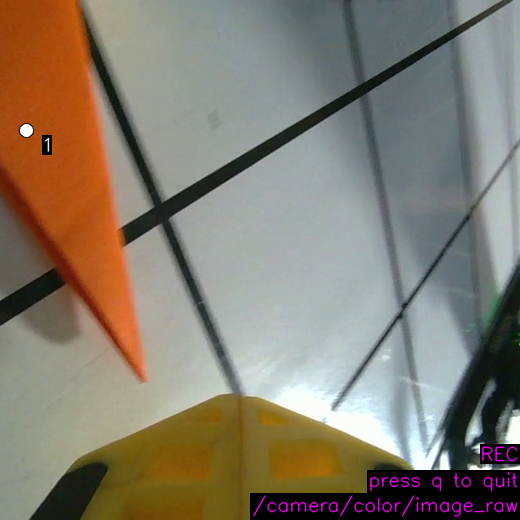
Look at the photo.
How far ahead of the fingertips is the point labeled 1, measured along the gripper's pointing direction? 0.3 in or so.
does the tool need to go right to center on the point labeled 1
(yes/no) No.
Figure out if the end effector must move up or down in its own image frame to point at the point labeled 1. Direction: up.
